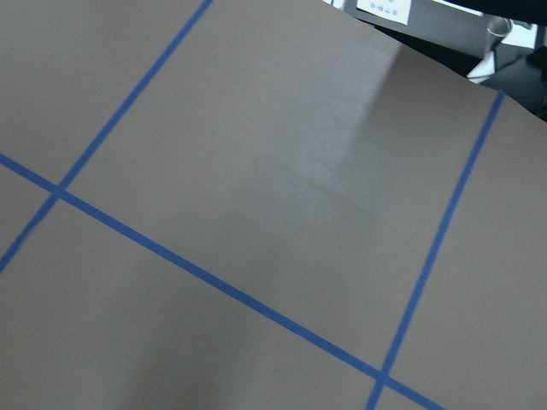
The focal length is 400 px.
Q: Which of the point at (527, 40) or the point at (238, 227) is the shorter distance from the camera? Answer in a sentence.
A: In this photo, of the point at (527, 40) and the point at (238, 227), the one closer to the camera is the point at (238, 227).
Q: Let me know the depth of the point at (151, 160). Answer in a sentence.
A: The point at (151, 160) appears at a camera distance of 45.5 centimetres.
Q: Say which is more distant from the camera: the point at (158, 338) or the point at (155, 104). Answer in a sentence.
A: Ranking the point at (158, 338) and the point at (155, 104) by depth, the farther comes out as the point at (155, 104).
